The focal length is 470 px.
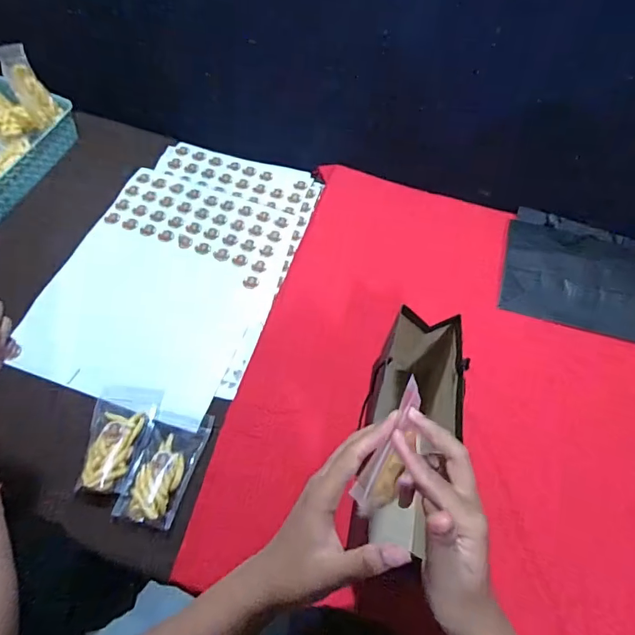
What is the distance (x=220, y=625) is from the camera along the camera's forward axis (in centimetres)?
33.6

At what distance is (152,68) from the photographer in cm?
101.3

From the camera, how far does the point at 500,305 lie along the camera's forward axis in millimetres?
857

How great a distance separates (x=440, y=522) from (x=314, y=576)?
95 mm

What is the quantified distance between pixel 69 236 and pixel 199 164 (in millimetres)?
334

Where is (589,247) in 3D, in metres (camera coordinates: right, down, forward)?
(0.530, -0.136, 0.909)

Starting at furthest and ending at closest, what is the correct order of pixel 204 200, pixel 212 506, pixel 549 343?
pixel 204 200, pixel 549 343, pixel 212 506

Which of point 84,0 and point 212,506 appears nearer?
point 212,506

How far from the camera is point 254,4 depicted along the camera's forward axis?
1001mm

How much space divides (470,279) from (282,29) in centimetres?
68.7

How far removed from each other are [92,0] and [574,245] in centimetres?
105.5

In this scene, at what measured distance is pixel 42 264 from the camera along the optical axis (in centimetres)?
102.1

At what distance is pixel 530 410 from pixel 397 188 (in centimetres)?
46.5

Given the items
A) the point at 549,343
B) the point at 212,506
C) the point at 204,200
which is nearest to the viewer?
the point at 212,506

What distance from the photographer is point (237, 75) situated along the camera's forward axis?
41.44 inches

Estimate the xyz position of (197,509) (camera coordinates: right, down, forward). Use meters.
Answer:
(-0.169, 0.270, 0.657)

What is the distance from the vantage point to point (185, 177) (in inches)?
39.36

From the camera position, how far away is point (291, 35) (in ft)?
3.365

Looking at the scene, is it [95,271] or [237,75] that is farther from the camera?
[237,75]

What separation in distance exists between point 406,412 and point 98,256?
29.14 inches

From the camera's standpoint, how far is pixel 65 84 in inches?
37.92

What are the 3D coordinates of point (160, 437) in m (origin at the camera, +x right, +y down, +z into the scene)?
(-0.241, 0.183, 0.713)

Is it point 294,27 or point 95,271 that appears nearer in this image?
point 95,271
